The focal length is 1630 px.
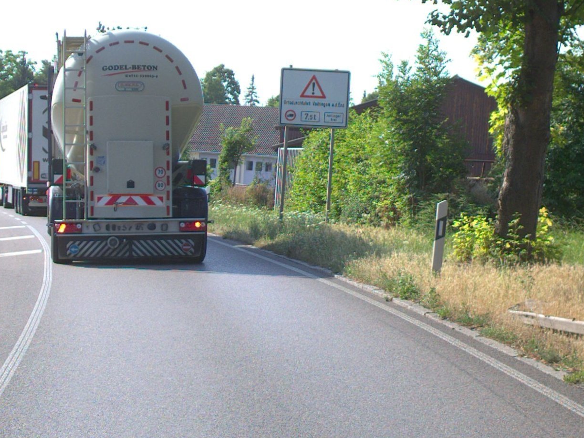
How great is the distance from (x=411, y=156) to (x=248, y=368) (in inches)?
919

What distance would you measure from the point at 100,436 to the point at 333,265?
1613cm

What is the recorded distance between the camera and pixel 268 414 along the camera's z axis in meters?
10.3

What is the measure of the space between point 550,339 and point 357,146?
26.8 metres

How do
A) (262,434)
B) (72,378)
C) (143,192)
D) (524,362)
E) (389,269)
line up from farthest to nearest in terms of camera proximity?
(143,192), (389,269), (524,362), (72,378), (262,434)

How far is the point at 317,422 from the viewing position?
10036 millimetres

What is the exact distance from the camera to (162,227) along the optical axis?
2581 cm

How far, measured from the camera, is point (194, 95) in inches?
1029

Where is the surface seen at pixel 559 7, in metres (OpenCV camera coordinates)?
(3.38, -2.64, 20.69)

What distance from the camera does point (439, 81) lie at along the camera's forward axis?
3500 centimetres

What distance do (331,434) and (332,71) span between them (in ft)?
85.6

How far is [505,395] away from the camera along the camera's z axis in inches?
452

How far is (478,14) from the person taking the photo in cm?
2006

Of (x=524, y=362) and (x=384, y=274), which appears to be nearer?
(x=524, y=362)

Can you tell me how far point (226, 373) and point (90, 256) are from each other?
13.6 m

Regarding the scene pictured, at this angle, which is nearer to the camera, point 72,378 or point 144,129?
point 72,378

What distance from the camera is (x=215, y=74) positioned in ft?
87.1

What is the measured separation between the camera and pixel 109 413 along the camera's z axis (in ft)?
34.2

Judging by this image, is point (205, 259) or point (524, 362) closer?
point (524, 362)

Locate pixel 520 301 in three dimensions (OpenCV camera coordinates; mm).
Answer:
(2303, 830, 16573)

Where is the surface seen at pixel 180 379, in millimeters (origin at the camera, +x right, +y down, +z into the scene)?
(-818, 1163, 11936)

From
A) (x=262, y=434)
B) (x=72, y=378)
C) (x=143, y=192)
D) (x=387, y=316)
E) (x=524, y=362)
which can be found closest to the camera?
(x=262, y=434)

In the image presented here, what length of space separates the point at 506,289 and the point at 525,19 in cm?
487
